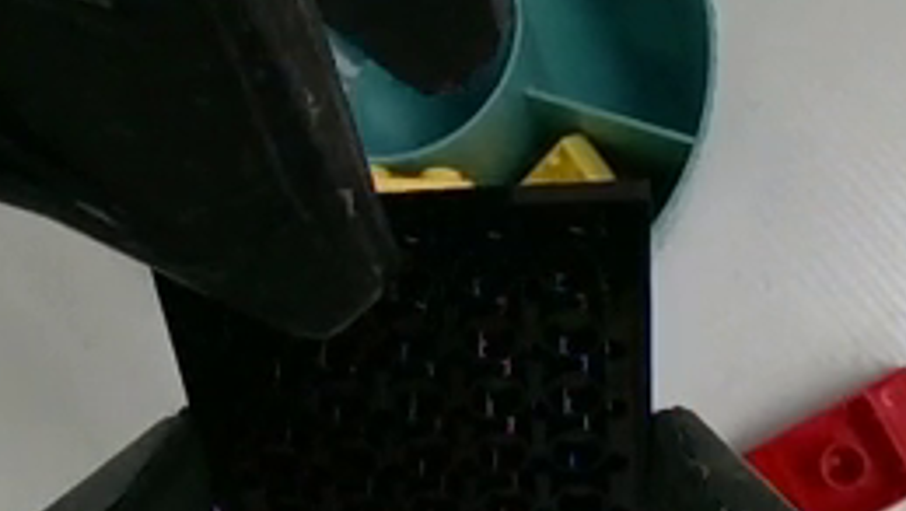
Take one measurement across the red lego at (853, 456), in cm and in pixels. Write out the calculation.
True size ≈ 3.0 cm
Endpoints: (829, 410), (882, 509)
Size in pixels = √((882 − 829)² + (509 − 410)²) = 112 px
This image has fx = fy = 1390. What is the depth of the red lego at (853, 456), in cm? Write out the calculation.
Depth = focal length × true size ÷ size in pixels = 1390 × 3.0 ÷ 112 = 37.2 cm
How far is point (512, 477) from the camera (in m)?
0.148
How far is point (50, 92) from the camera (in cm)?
10.6
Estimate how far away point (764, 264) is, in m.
0.405
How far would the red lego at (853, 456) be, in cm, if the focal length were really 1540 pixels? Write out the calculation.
Depth = focal length × true size ÷ size in pixels = 1540 × 3.0 ÷ 112 = 41.2 cm
